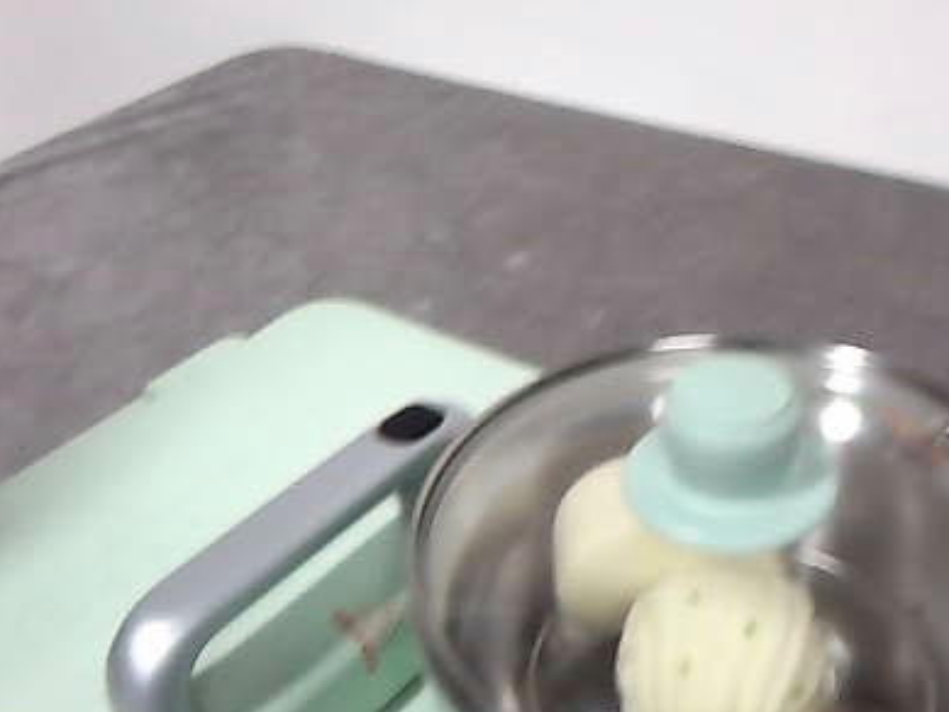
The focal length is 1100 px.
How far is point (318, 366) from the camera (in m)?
0.437
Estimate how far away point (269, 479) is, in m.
0.384
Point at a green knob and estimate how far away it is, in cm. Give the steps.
Position in the image: (733, 474)
Edge pixels: (633, 504), (809, 420)
Span in pixels = sqrt((809 - 633)^2 + (504 - 420)^2) = 195 px
Physical span: about 4.3 cm
Distance from the camera = focal length * physical span / span in pixels = 1100 * 4.3 / 195 = 24.3 cm
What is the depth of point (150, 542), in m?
0.365
